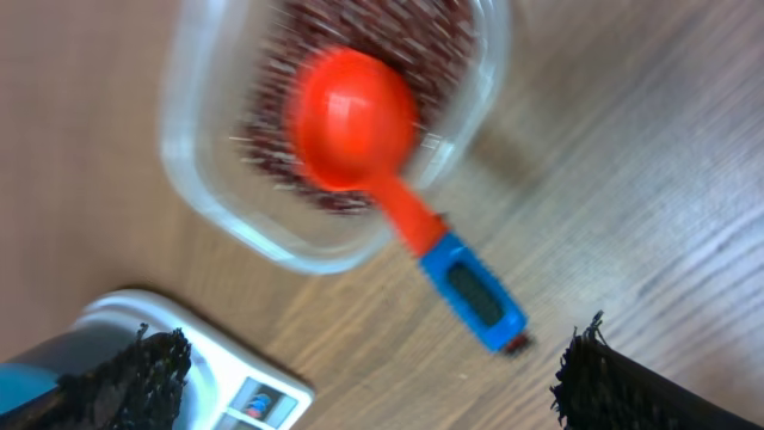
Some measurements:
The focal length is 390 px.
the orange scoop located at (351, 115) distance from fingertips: 125 millimeters
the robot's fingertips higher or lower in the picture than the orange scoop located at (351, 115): lower
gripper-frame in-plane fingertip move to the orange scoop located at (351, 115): left 14 millimeters, up 36 millimeters
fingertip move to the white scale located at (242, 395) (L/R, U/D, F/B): left 128 millimeters, down 233 millimeters, forward 183 millimeters
